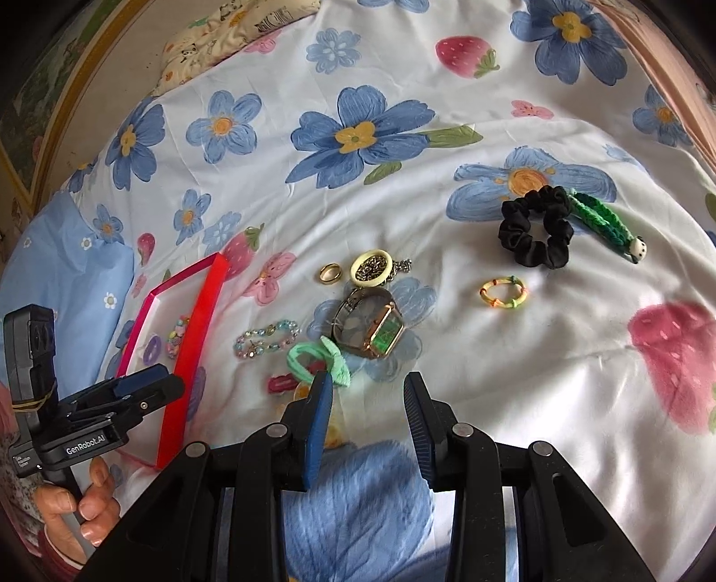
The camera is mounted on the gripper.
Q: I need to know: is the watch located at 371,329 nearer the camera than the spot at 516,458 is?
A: nope
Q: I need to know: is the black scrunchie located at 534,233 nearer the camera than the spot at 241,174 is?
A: yep
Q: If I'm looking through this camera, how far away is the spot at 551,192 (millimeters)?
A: The spot at 551,192 is at a depth of 163 mm.
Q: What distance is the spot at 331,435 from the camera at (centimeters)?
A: From the viewpoint of this photo, the spot at 331,435 is 16.4 cm away.
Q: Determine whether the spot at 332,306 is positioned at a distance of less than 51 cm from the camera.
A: yep
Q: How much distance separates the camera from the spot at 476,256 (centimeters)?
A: The z-distance from the camera to the spot at 476,256 is 19.9 cm.
